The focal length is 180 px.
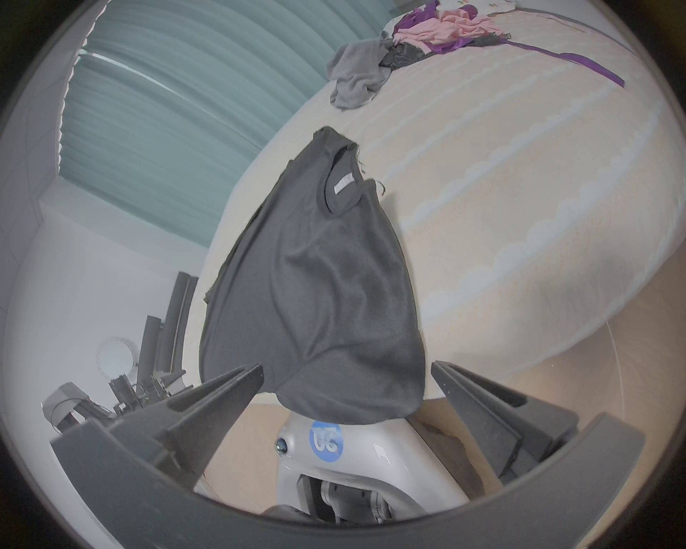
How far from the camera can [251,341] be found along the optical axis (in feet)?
0.82

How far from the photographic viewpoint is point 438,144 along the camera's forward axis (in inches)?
6.26

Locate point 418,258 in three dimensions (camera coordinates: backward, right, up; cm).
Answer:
(-13.9, 5.9, 1.3)

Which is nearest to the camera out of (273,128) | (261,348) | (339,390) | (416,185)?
(339,390)

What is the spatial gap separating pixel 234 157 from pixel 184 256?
1.49m

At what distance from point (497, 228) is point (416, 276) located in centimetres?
7.0

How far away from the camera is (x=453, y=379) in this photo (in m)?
0.07

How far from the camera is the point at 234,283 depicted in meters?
0.38

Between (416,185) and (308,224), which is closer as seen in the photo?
(416,185)

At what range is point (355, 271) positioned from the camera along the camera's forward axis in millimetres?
165

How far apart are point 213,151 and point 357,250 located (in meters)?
1.97

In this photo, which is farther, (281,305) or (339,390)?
(281,305)

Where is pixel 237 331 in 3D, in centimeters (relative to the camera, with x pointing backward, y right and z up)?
(-29.5, -18.7, -10.1)

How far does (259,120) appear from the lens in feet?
3.78

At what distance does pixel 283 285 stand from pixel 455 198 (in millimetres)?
215

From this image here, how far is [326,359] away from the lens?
0.15 meters

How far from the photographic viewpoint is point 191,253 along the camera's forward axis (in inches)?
81.41

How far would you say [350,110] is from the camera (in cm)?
33.9

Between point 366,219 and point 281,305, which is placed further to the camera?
point 281,305

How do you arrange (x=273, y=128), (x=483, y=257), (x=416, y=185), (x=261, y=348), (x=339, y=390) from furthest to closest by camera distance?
(x=273, y=128), (x=261, y=348), (x=416, y=185), (x=339, y=390), (x=483, y=257)

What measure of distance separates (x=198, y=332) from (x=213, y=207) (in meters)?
1.88

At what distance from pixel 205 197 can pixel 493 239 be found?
7.887 feet

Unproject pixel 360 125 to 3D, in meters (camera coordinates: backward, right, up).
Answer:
(-0.279, 0.032, 0.269)
